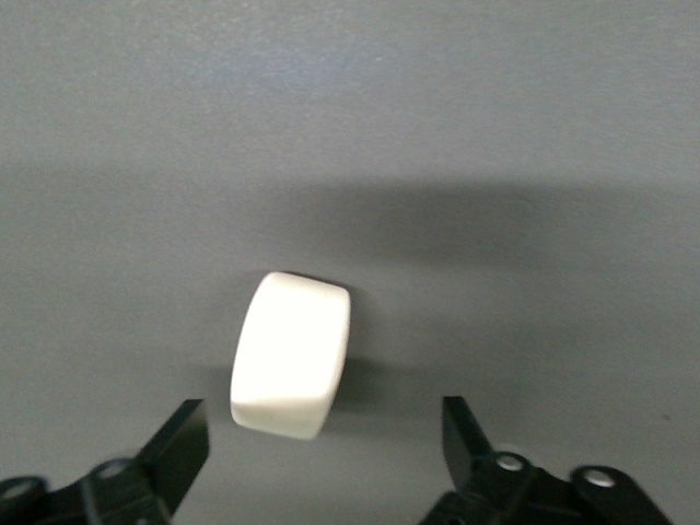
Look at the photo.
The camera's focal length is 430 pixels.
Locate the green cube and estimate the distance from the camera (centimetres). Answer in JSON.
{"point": null, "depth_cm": null}

